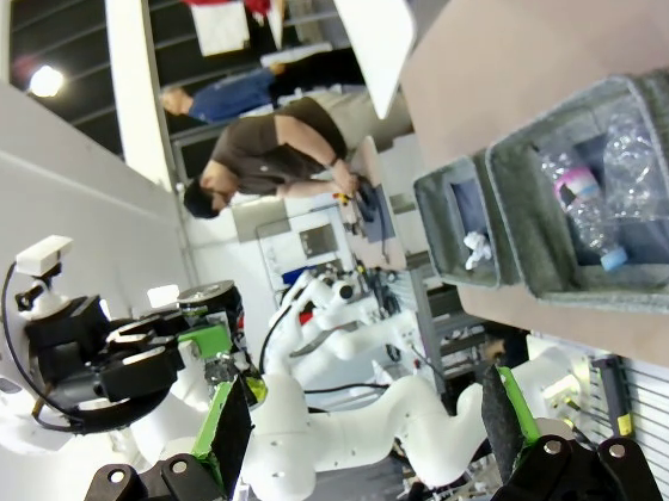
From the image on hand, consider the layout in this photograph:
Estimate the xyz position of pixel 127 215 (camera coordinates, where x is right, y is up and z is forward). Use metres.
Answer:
(-2.004, 0.357, 3.922)

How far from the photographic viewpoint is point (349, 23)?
1.653 meters

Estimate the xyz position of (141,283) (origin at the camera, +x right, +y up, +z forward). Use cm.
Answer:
(-181.9, -29.5, 386.0)

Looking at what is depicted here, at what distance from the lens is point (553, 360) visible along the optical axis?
2.772 ft

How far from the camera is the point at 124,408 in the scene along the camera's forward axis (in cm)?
31.4

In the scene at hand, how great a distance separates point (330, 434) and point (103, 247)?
3077 millimetres

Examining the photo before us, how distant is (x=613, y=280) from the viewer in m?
0.465

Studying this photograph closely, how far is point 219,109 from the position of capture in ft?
10.056

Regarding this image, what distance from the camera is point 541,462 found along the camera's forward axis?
0.282 feet

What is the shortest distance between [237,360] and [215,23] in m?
6.809

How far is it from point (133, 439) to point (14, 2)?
278.10 inches

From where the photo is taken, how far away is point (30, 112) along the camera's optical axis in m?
2.329

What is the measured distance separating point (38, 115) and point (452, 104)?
9.476ft

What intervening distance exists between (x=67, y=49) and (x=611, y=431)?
23.649 feet

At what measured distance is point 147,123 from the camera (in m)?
5.498

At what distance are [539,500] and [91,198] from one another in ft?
12.265

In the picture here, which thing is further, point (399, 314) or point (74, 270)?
point (74, 270)

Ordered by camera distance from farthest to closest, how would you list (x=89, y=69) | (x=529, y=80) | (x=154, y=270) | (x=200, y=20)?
(x=200, y=20), (x=89, y=69), (x=154, y=270), (x=529, y=80)

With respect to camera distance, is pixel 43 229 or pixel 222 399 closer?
pixel 222 399

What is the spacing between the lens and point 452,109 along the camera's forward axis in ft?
2.629

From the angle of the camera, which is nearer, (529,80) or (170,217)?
(529,80)

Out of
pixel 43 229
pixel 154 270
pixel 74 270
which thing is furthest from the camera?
pixel 154 270

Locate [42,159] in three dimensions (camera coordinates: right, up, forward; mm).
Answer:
(-1973, 641, 2463)
